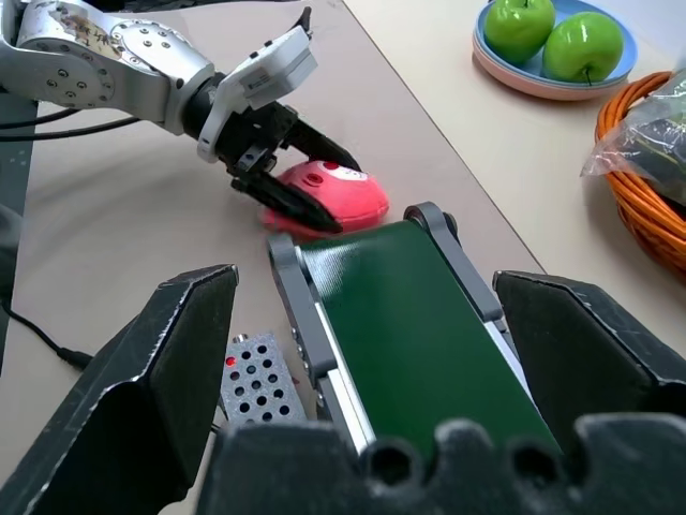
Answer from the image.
Farther one, the spot at pixel [179, 411] or the toy seen at [333, 193]? Use a full sentence.
Comparing how far the spot at pixel [179, 411] and the toy seen at [333, 193] are from the camera, the farther is the toy seen at [333, 193].
Tell me how far into the scene the belt seen at [418, 311] sits, measured from the camera. Round it. Use a full sentence.
The distance from the camera to the belt seen at [418, 311] is 24 centimetres.
What's the z-distance of the spot at pixel [74, 270] from the camera? Round it. Use a full sentence.
The depth of the spot at pixel [74, 270] is 31 centimetres.
From the camera's point of view, which is nearer: the spot at pixel [565, 108] or the spot at pixel [175, 318]? Use a full sentence.
Of the spot at pixel [175, 318] and the spot at pixel [565, 108], the one nearer the lens is the spot at pixel [175, 318].
Any idea how far the belt seen at [418, 311] is from the toy seen at [333, 193]? Round it. Use a full sentence.
From the belt seen at [418, 311] to the toy seen at [333, 193] it is 12 centimetres.
